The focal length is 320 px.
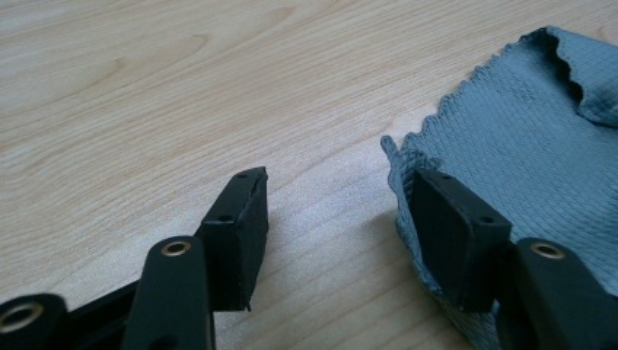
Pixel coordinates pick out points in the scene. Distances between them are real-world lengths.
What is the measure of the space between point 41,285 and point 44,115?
0.252 feet

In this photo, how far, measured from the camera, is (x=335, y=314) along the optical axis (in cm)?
9.6

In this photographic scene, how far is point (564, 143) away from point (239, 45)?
145 mm

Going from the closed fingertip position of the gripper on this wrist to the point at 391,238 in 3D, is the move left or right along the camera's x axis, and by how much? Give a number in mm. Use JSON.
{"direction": "right", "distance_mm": 18}

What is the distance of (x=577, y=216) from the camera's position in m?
0.10

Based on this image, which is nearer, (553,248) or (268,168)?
(553,248)

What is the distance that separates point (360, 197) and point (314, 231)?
2.2 cm

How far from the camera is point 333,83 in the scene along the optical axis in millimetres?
146

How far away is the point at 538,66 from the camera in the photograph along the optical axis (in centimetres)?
14.0

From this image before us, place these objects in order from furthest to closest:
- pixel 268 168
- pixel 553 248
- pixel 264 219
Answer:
pixel 268 168, pixel 264 219, pixel 553 248

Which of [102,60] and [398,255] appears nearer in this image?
[398,255]

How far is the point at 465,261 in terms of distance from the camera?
0.07 metres

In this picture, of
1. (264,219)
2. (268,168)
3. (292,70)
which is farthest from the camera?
(292,70)

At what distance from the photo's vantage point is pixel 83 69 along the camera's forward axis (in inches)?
5.96

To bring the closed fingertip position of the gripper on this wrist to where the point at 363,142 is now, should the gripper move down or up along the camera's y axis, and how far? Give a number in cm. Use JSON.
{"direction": "up", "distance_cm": 2.1}

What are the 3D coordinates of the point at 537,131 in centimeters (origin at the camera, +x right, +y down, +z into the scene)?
(8.3, -1.6, 11.4)

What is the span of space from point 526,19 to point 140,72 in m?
0.20

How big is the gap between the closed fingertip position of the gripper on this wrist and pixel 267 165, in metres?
0.03

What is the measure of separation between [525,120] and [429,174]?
59mm

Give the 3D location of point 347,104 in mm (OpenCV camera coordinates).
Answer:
(17, -31, 140)

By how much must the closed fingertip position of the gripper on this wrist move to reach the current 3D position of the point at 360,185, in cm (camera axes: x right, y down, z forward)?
(1.0, -0.4, 0.5)

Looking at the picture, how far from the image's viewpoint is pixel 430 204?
8.4 cm

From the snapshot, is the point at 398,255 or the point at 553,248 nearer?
the point at 553,248

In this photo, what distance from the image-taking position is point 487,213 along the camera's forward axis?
0.07 metres

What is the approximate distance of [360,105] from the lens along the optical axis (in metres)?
0.14

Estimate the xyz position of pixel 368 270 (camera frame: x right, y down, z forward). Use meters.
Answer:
(0.019, 0.031, 0.102)

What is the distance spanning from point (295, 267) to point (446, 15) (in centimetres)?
15.9
